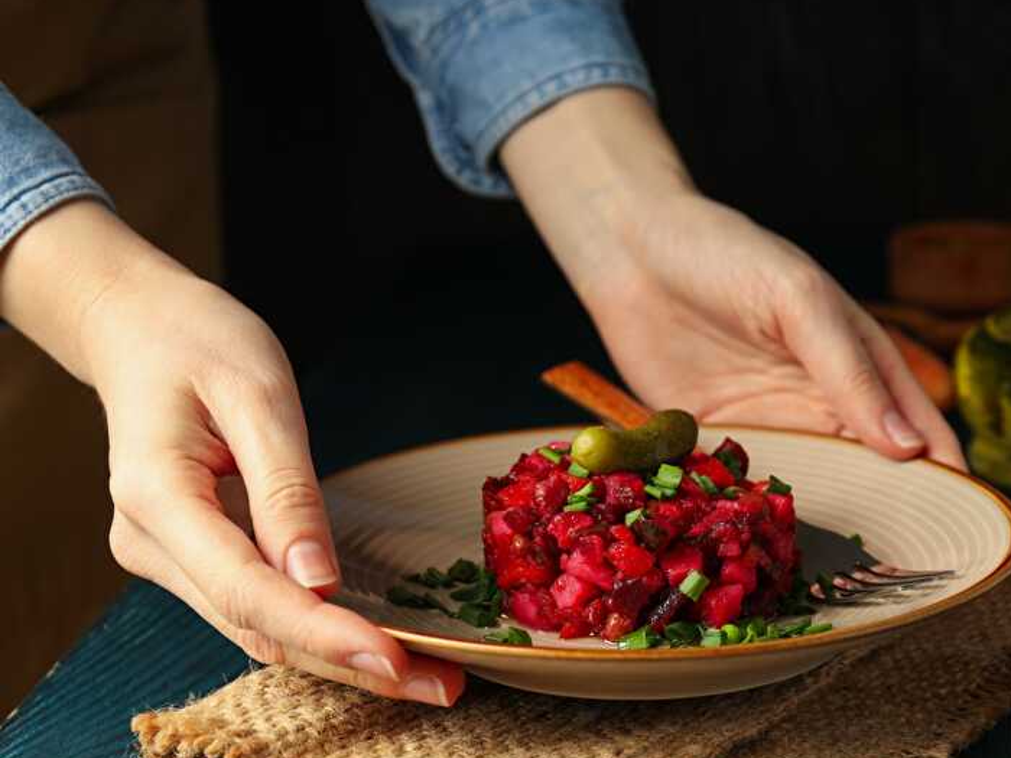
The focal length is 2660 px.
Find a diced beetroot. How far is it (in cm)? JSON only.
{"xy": [641, 552], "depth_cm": 84.8}
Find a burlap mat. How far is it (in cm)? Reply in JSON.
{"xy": [643, 752], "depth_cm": 82.0}
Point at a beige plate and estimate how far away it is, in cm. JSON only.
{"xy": [826, 495], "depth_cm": 97.4}
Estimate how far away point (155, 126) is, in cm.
130.2
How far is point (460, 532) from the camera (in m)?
0.958
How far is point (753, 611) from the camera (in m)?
0.869
